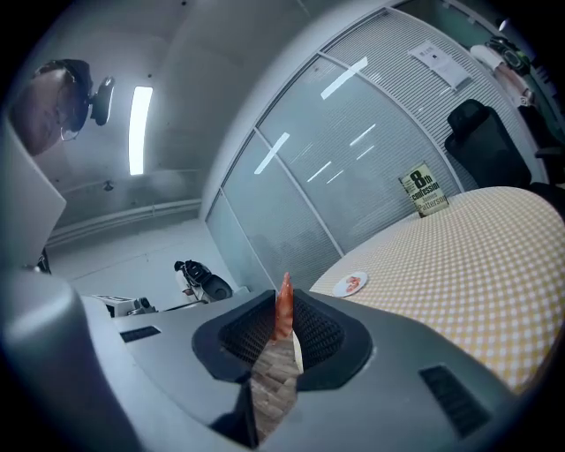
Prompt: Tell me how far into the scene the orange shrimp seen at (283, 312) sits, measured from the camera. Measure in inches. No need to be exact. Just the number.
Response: 4

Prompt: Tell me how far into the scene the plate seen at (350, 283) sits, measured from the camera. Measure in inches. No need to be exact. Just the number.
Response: 19

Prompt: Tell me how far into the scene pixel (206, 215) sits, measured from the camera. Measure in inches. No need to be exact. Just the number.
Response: 98

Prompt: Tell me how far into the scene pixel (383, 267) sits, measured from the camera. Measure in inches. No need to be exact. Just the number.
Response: 17

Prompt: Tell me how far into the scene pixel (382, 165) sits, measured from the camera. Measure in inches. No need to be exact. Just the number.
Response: 31

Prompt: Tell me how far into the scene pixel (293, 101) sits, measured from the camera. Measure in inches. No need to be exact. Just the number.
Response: 40

